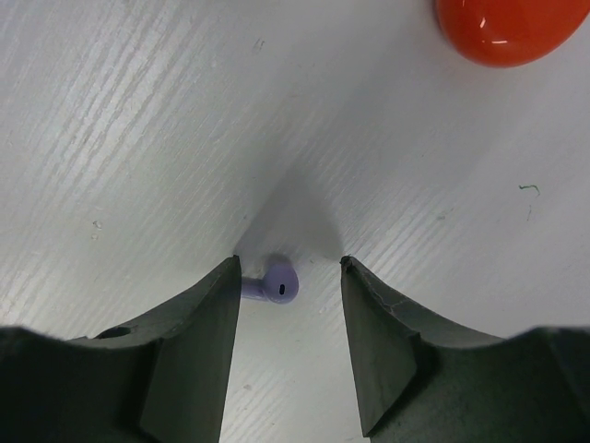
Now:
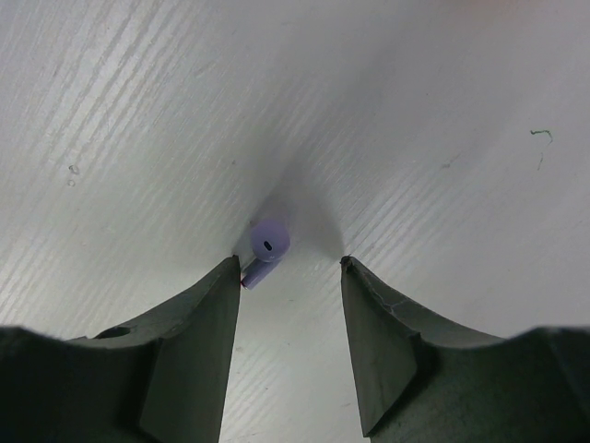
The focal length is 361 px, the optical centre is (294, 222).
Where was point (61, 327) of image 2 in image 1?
hidden
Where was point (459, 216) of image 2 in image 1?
[455, 262]
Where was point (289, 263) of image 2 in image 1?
[296, 306]
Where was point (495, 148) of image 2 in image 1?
[487, 201]
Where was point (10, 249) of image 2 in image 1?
[37, 295]
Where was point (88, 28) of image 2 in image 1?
[119, 102]
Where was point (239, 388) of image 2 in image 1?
[246, 422]
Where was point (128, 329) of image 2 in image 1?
on the gripper
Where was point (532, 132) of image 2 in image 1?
[520, 187]
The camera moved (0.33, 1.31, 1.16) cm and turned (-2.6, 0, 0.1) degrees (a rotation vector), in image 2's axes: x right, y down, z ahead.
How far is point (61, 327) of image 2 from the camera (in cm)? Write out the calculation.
In image 1: hidden, so can't triangulate
Estimated depth ≈ 15.6 cm
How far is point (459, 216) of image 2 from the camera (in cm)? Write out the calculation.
In image 1: (455, 262)
Lens distortion: small
Corrected for the turn = (455, 262) rotated by (2.6, 0, -0.1) degrees = (454, 245)
Shift in y = 245 - 216 = 29 px
Pixels from centre = 245 - 222 = 23 px
Depth = (focal length × move down - pixels from centre × move ahead) / shift = (361 × 1.31 - 23 × 1.16) / 29 = (472.91 - 26.68) / 29 = 446.23 / 29 = 15.4 cm
